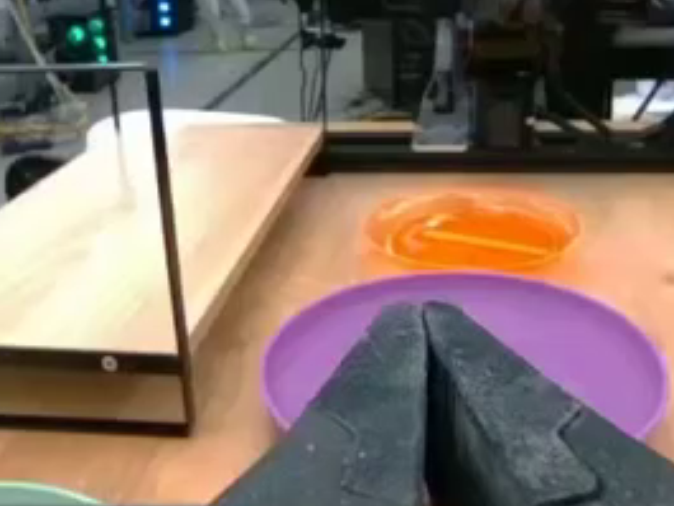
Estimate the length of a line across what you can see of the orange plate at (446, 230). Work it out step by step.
True span: about 15.4 cm
Opposite edges: (367, 230), (578, 230)
Span in pixels = 578 - 367 = 211 px
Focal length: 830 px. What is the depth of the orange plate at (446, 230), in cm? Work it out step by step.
Depth = focal length * true span / span in pixels = 830 * 15.4 / 211 = 60.6 cm
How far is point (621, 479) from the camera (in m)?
0.062
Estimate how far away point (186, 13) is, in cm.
445.7
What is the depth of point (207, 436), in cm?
40.0
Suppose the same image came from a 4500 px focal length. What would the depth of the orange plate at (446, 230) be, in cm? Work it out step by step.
Depth = focal length * true span / span in pixels = 4500 * 15.4 / 211 = 328.4 cm
